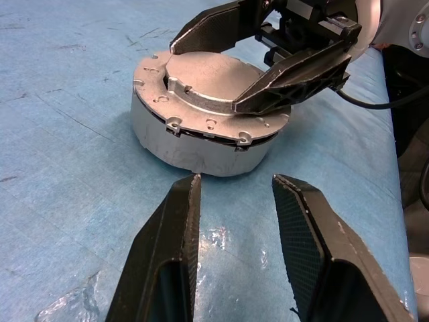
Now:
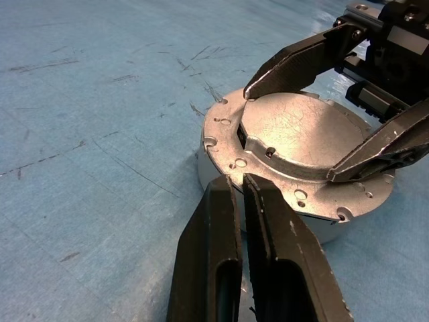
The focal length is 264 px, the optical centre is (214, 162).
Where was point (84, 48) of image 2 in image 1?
[31, 17]
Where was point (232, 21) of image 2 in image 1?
[185, 9]
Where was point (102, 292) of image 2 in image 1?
[37, 206]
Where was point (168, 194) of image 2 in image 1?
[105, 139]
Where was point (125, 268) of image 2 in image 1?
[59, 190]
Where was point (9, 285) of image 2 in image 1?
out of view
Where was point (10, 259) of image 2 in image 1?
out of view
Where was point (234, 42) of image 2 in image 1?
hidden
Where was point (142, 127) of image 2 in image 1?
[85, 87]
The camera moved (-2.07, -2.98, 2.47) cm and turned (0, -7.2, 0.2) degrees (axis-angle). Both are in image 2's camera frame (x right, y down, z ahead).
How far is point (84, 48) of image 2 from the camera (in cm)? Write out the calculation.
In image 1: (31, 17)
Lens distortion: small
With the camera's turn undone = (31, 17) rotated by (0, 7.2, -0.2) degrees = (76, 28)
Disparity in y = 28 − 48 = -20 px
Pixels from centre = 28 − 162 = -134 px
Depth = (focal length × move down − pixels from centre × move ahead) ÷ disparity = (264 × (-2.98) − (-134) × 2.47) ÷ (-20) = (-786.72 − (-330.98)) ÷ (-20) = -455.74 ÷ (-20) = 22.8 cm
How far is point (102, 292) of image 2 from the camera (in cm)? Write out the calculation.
In image 1: (37, 206)
Lens distortion: small
With the camera's turn undone = (37, 206) rotated by (0, 7.2, -0.2) degrees = (82, 203)
Disparity in y = 203 − 292 = -89 px
Pixels from centre = 203 − 162 = 41 px
Depth = (focal length × move down − pixels from centre × move ahead) ÷ disparity = (264 × (-2.98) − 41 × 2.47) ÷ (-89) = (-786.72 − 101.27) ÷ (-89) = -887.99 ÷ (-89) = 10.0 cm
